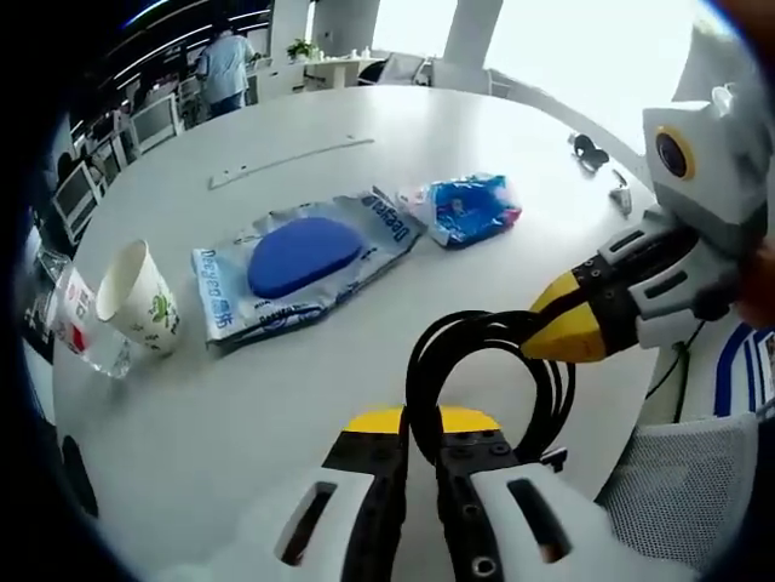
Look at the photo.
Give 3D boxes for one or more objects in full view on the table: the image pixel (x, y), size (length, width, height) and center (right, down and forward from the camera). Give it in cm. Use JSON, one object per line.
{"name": "wet wipes package", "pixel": [235, 317], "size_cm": [20.7, 13.0, 2.5], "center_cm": [-7.9, -3.7, 22.3]}

